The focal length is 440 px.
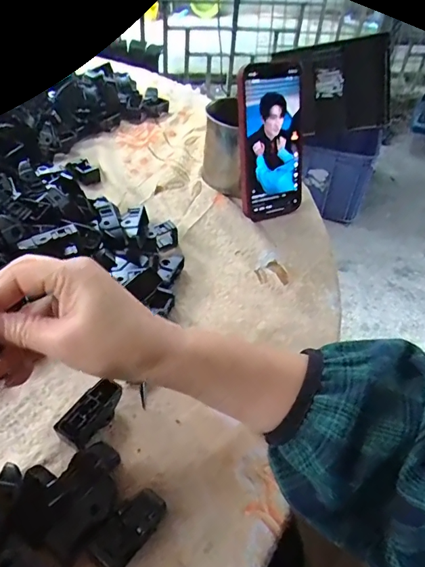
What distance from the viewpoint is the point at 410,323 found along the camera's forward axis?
157.6cm

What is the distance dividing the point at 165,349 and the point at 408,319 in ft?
4.973

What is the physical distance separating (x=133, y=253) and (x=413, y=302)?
148.4 centimetres

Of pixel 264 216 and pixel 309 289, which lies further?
pixel 264 216

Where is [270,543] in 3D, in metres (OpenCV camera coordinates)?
(0.035, 0.157, 0.268)

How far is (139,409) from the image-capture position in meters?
0.325

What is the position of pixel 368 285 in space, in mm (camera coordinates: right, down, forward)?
(582, 9, 1656)

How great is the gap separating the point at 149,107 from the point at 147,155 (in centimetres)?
13.5

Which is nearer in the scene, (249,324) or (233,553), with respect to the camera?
(233,553)

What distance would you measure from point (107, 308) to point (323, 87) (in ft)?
5.503

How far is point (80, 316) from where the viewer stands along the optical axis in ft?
0.797

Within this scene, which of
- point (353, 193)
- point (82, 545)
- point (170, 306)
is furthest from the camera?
point (353, 193)

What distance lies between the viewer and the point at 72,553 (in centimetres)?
24.3

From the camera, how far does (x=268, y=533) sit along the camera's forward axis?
27.2 centimetres

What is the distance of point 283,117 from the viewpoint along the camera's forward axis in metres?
0.483

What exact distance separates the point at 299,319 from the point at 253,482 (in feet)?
0.519

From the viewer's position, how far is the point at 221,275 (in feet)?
1.447

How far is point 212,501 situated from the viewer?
283mm

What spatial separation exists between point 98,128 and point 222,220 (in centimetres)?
26.5

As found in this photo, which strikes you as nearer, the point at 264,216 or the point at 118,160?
the point at 264,216

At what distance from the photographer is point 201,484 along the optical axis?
11.43 inches

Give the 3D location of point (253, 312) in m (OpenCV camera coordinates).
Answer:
(0.037, 0.027, 0.405)

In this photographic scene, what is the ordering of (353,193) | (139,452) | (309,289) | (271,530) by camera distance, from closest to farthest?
(271,530) < (139,452) < (309,289) < (353,193)
